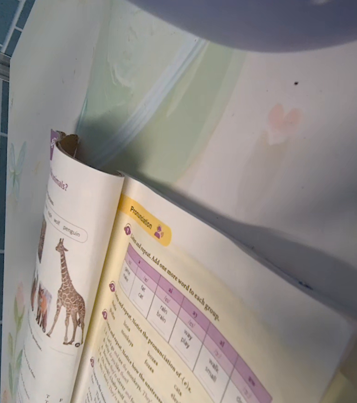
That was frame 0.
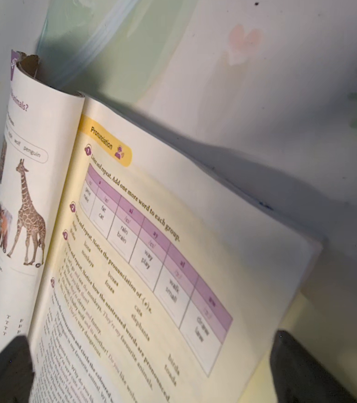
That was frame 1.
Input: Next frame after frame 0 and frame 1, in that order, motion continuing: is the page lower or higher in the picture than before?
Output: higher
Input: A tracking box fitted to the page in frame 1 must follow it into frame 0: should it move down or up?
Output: down
